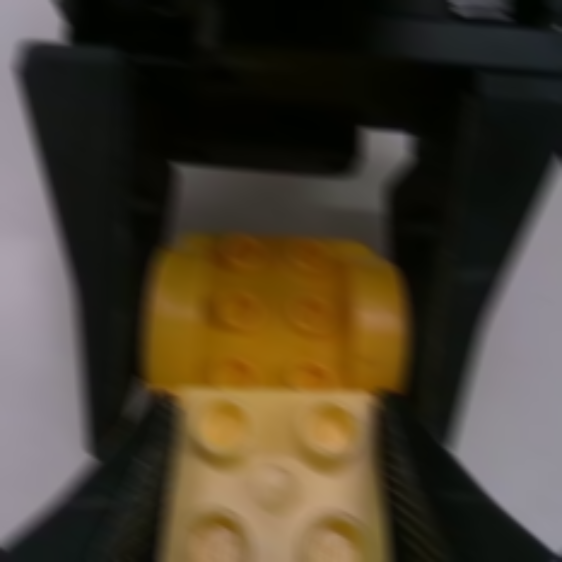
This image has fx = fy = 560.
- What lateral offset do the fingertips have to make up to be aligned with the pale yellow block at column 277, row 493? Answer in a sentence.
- The lateral offset of the pale yellow block at column 277, row 493 from the gripper fingertips is 0.1 cm right.
